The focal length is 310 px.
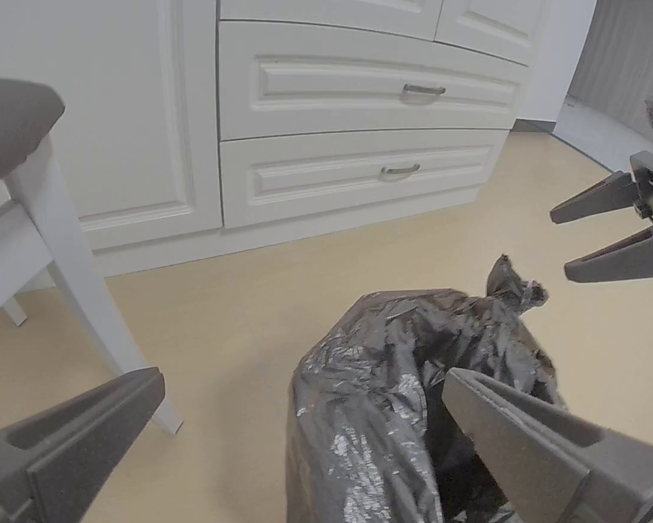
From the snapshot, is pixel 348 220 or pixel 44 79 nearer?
pixel 44 79

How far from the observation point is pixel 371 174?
2.141 feet

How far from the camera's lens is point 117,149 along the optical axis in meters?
0.38

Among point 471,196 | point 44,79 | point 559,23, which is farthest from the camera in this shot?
point 559,23

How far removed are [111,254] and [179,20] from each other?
16.63 inches

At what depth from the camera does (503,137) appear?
78.1 centimetres

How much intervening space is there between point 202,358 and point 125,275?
24.9 centimetres

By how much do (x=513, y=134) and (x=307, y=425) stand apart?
82.59 inches

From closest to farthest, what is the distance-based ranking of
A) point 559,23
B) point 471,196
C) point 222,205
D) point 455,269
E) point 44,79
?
1. point 44,79
2. point 222,205
3. point 455,269
4. point 471,196
5. point 559,23

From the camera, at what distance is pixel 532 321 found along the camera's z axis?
0.63m

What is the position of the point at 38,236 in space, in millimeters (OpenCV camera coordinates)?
(-150, -9, 122)

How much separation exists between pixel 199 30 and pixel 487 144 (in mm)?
767

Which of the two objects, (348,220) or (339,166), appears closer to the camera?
(339,166)

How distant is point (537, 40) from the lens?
58.3 centimetres

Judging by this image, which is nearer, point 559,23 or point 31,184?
point 31,184

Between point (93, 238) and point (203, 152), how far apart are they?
9.92 inches

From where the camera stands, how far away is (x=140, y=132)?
0.38m

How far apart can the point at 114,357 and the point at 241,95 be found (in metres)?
0.38

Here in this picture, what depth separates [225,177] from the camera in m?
0.50

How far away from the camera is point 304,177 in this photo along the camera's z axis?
577 mm

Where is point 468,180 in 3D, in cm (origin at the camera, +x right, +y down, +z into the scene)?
(42.1, -22.7, 84.7)

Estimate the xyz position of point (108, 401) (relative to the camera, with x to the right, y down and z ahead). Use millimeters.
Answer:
(-56, 39, 67)

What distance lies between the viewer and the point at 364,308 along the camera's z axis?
11.09 inches
